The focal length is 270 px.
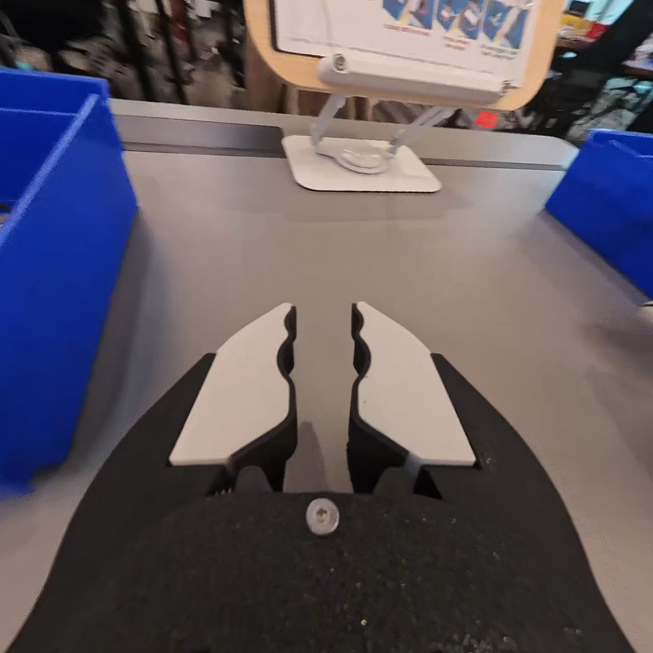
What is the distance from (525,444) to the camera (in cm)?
6.5

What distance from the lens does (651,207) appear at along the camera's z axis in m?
0.312

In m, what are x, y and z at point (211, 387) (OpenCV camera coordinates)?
(-0.034, 0.018, 0.080)

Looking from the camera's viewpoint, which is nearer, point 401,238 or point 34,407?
point 34,407

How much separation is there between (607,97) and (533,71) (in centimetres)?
529.3

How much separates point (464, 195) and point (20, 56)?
11.598ft

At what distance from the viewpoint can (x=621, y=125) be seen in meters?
3.155

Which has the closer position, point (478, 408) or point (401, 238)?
point (478, 408)

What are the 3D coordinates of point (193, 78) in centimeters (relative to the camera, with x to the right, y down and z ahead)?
(-130.8, -243.3, 269.1)

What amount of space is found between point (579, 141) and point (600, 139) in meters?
4.109

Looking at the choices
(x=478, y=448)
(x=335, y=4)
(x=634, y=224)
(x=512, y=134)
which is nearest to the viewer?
(x=478, y=448)

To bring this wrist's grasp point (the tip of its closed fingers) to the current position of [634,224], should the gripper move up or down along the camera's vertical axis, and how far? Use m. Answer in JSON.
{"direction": "up", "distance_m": 0.112}

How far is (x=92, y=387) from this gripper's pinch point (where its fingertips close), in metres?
0.167

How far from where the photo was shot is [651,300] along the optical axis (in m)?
0.326

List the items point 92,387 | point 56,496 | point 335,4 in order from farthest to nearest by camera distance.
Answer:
point 335,4, point 92,387, point 56,496

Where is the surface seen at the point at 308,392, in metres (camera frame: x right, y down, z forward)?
(-0.013, 0.049, 0.200)

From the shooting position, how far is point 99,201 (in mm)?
204

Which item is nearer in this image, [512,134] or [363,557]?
[363,557]

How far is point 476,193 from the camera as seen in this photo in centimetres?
43.2

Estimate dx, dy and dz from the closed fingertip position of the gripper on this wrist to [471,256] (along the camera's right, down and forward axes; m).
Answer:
(0.176, -0.075, 0.187)

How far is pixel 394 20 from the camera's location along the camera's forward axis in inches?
10.14

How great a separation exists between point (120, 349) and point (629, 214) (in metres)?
0.555

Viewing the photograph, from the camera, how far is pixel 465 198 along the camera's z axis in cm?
41.7

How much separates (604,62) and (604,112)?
1.883 metres

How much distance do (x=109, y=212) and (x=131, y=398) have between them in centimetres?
15.1

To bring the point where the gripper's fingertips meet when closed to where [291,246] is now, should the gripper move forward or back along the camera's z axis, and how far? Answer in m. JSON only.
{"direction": "forward", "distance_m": 0.151}

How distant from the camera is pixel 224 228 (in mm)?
297
